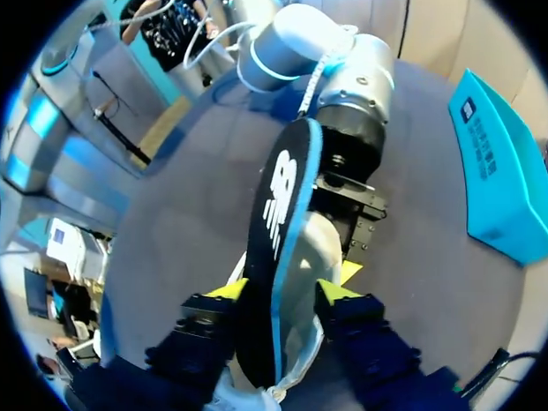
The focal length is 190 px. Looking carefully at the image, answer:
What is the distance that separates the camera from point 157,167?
1.112ft

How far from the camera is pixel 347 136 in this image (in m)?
0.116

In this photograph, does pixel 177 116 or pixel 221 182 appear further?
pixel 177 116

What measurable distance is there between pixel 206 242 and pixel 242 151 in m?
0.158

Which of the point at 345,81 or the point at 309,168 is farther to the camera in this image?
the point at 345,81

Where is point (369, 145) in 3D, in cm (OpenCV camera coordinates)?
(6.7, -4.4, 11.6)

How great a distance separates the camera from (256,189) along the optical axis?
0.269 meters

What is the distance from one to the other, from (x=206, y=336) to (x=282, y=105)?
0.373 m

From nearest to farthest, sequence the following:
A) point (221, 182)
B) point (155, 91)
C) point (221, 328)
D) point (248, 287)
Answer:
point (221, 328)
point (248, 287)
point (221, 182)
point (155, 91)

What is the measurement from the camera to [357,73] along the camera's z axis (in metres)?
0.165

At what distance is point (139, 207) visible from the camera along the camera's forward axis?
0.310 meters

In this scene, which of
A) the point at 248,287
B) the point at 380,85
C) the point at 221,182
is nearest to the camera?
the point at 248,287

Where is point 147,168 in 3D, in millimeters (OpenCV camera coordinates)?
(-288, -85, 347)

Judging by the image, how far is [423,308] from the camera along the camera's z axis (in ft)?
0.524

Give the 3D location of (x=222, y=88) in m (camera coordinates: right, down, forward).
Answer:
(-0.136, -0.304, 0.401)

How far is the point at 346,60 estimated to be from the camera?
0.585 ft

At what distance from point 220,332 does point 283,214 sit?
0.066m

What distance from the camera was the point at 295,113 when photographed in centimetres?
31.5

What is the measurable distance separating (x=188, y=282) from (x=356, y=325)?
245mm

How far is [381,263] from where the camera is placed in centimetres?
19.9

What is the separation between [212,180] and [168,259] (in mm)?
150

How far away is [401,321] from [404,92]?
18.71 inches

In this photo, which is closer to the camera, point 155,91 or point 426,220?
point 426,220
